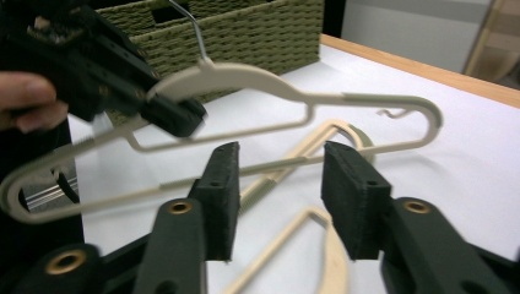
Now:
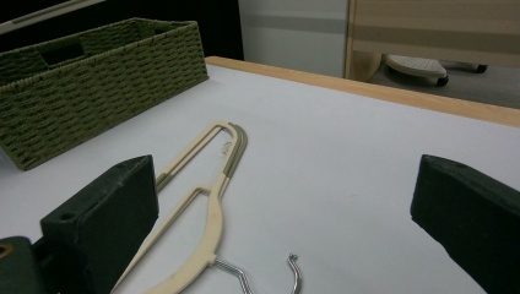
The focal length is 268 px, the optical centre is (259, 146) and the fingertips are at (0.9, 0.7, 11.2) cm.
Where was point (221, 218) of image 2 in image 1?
[345, 273]
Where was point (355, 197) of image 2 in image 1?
out of view
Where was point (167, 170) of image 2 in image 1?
[271, 176]
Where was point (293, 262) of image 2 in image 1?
out of view
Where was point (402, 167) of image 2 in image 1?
out of view
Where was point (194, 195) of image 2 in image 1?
[303, 219]
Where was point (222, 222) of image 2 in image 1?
[346, 280]
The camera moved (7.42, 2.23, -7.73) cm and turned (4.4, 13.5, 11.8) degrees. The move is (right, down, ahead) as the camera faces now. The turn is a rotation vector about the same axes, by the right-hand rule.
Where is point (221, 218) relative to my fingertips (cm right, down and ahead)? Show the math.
Match in image 1: (345, 273)
Lens distortion: small
With the camera's turn undone = (345, 273) rotated by (-4.4, -13.5, -11.8) degrees = (307, 277)
Disparity in x = 307 − 221 = 86 px
Pixels from centre = 307 − 259 = 48 px
Depth = (focal length × move right − pixels from centre × move ahead) / disparity = (268 × 7.42 − 48 × (-7.73)) / 86 = (1988.56 − (-371.04)) / 86 = 2359.6 / 86 = 27.4 cm
Right of the camera = (x − centre x) × depth / focal length = (221 − 259) × 27.4 / 268 = -3.9 cm
Down from the camera = (y − centre y) × depth / focal length = (218 − 146) × 27.4 / 268 = 7.4 cm
Offset = (right, down, depth) − fingertips = (-3.9, 7.4, 27.4) − (0.9, 0.7, 11.2) = (-4.8, 6.7, 16.2) cm
Between the fingers? no
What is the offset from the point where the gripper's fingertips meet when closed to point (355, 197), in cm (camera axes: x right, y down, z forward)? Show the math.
Match in image 1: out of view, so can't triangulate
Depth by eye ≈ 28.3 cm
Right of the camera = (x − centre x) × depth / focal length = (355 − 259) × 28.3 / 268 = 10.1 cm
Down from the camera = (y − centre y) × depth / focal length = (197 − 146) × 28.3 / 268 = 5.4 cm
Offset = (right, down, depth) − fingertips = (10.1, 5.4, 28.3) − (0.9, 0.7, 11.2) = (9.2, 4.7, 17.1) cm
Between the fingers? no
